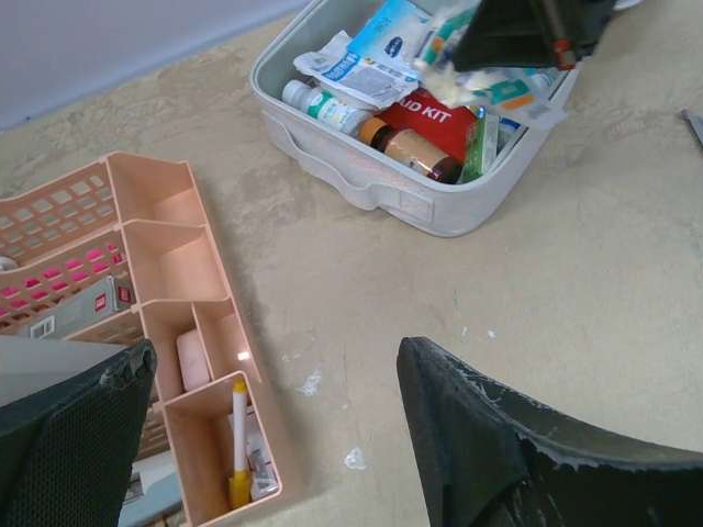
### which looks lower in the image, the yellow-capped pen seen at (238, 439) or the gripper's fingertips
The yellow-capped pen seen at (238, 439) is lower in the image.

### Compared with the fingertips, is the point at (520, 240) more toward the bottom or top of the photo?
The point at (520, 240) is nearer the top of the photo than the fingertips.

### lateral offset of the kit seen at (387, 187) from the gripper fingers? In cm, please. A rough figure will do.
Maybe 7 cm to the right.

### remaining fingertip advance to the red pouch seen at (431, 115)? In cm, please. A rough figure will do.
Approximately 34 cm.

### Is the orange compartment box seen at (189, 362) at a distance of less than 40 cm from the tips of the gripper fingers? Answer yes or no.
Yes.

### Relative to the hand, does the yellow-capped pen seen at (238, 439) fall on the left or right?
Easy: left.

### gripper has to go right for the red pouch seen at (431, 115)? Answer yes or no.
Yes.

